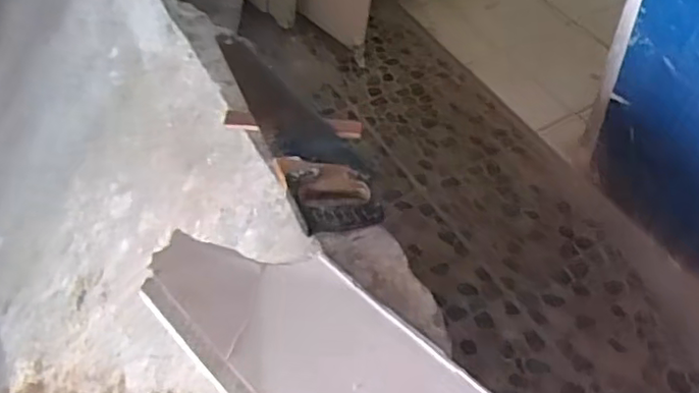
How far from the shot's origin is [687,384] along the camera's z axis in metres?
1.203

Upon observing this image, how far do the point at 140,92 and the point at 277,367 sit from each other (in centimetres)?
69.8

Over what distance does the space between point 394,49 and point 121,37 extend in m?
0.832

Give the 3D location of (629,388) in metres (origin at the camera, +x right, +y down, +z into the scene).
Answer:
(0.515, 0.354, 1.215)

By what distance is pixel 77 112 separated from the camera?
1.366 metres

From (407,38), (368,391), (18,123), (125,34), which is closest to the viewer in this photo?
(368,391)

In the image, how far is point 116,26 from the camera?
1.369 m

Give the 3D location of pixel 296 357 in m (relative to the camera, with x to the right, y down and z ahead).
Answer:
(-0.060, 0.183, 0.746)

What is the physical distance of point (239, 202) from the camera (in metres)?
0.976

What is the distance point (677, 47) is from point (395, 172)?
662 millimetres

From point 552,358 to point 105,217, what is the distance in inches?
34.75

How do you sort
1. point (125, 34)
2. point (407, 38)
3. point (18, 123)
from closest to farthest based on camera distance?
point (125, 34)
point (18, 123)
point (407, 38)

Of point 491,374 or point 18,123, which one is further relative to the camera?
point 18,123

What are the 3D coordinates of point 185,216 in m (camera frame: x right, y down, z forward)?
(-0.260, 0.032, 1.048)

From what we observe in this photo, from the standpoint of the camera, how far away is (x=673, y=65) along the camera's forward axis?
1.175 m

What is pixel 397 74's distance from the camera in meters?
1.826

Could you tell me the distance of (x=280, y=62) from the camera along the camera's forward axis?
187.5cm

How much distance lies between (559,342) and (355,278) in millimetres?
629

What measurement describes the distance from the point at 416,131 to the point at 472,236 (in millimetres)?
346

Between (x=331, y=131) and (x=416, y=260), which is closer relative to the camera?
(x=331, y=131)

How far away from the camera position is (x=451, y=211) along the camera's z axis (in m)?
1.507

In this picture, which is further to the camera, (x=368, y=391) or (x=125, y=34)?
(x=125, y=34)

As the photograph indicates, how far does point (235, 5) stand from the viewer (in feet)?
6.041
